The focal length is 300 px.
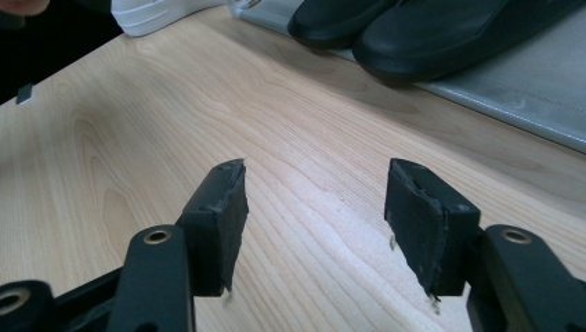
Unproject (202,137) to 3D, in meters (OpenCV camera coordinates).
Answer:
(-0.082, -0.025, 0.273)

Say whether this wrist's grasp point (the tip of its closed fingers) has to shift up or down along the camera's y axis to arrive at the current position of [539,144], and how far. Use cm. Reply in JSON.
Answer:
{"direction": "up", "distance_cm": 2.0}

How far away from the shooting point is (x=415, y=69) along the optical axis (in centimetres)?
21.2

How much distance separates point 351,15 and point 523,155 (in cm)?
17.4

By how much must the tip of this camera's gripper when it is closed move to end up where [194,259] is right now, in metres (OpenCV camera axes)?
(-0.032, 0.015, -0.042)

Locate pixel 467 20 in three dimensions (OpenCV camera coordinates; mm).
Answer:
(129, -107, 219)

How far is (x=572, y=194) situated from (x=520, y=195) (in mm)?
24

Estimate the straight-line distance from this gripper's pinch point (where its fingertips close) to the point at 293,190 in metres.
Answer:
0.101

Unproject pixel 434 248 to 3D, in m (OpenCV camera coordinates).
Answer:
(0.035, 0.020, 0.073)

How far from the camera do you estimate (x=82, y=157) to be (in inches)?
11.99

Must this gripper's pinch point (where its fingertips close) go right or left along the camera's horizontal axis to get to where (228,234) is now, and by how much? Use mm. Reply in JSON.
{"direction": "left", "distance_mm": 25}

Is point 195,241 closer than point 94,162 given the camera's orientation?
Yes

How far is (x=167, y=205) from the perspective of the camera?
9.24 inches

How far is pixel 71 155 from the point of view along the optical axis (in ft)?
1.018

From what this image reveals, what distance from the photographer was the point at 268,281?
0.583ft

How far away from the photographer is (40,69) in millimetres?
472

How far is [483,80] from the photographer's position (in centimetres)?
22.0

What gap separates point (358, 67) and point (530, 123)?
141mm

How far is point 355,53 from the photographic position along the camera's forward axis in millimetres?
237

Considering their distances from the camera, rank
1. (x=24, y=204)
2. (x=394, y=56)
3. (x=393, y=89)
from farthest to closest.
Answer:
(x=24, y=204) → (x=393, y=89) → (x=394, y=56)

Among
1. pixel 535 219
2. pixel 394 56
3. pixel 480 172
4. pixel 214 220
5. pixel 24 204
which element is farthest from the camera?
pixel 24 204

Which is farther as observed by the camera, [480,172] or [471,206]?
[480,172]

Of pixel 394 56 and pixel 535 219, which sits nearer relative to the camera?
pixel 535 219

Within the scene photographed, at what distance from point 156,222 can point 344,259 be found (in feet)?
0.473

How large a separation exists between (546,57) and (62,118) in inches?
19.24

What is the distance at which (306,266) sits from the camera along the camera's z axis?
177 mm

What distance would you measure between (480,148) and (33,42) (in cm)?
60.6
